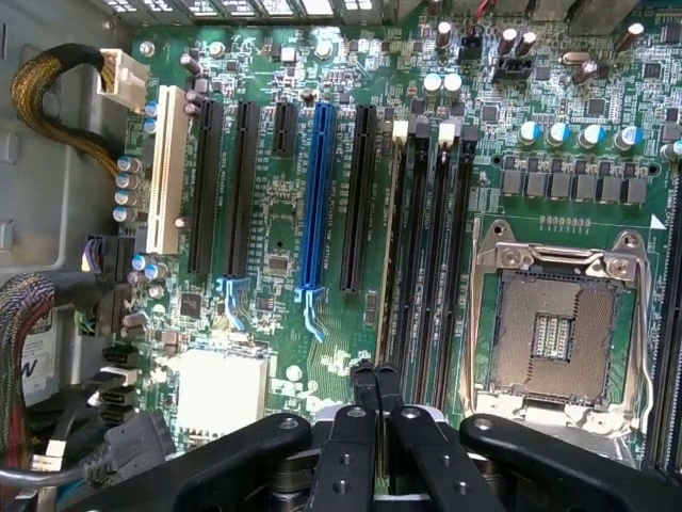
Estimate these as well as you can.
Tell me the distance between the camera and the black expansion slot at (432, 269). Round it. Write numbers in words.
Eight inches.
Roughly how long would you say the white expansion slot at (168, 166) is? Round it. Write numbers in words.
Three inches.
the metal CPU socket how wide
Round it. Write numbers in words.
Two inches.
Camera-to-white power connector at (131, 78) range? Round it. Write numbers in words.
Eight inches.
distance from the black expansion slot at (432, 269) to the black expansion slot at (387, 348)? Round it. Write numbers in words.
Two inches.
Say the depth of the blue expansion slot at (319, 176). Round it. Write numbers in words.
Eight inches.
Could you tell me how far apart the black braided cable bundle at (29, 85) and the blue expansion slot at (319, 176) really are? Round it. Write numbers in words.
Five inches.
